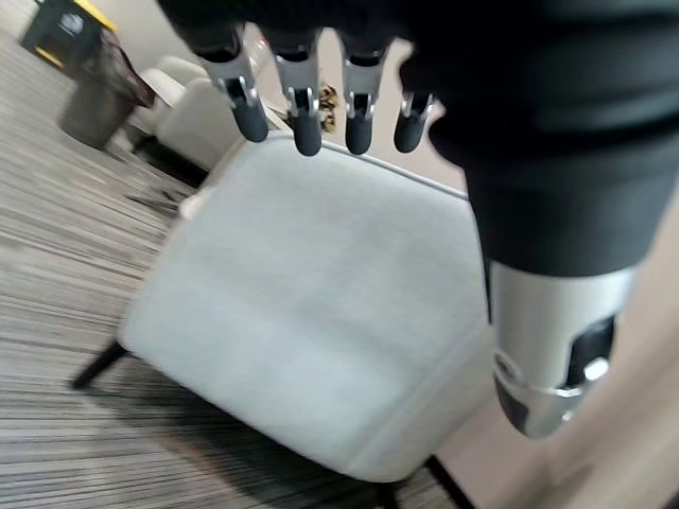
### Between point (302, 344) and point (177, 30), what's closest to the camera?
point (177, 30)

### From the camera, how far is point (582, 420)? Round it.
approx. 87 cm

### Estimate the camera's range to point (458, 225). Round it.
approx. 40 cm

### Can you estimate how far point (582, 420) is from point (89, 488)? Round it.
approx. 106 cm

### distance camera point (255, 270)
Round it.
approx. 42 cm

